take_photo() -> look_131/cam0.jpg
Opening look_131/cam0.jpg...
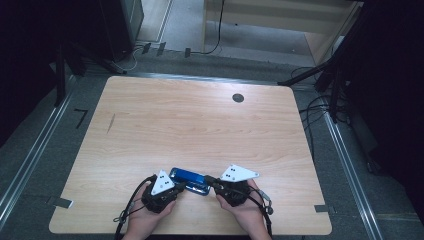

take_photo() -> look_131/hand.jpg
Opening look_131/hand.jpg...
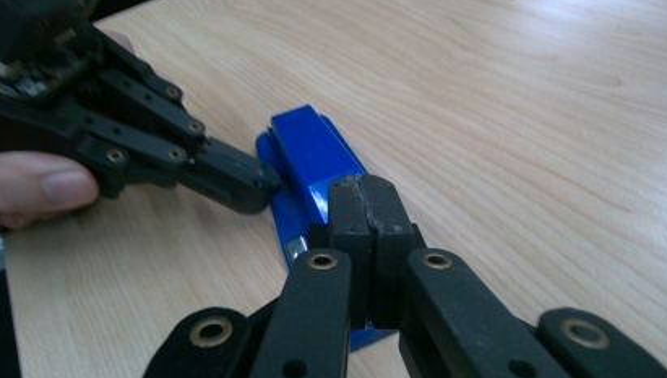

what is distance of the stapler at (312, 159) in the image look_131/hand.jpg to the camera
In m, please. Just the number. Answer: 0.166
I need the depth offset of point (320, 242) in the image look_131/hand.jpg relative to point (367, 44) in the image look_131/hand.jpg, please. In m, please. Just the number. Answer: -0.202
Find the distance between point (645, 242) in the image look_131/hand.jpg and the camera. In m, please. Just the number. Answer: 0.157
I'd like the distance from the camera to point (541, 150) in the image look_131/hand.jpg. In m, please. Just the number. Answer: 0.197
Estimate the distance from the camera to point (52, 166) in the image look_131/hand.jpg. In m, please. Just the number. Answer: 0.128
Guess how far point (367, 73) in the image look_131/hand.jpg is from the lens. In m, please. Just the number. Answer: 0.261
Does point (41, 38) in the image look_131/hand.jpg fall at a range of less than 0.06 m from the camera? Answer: no
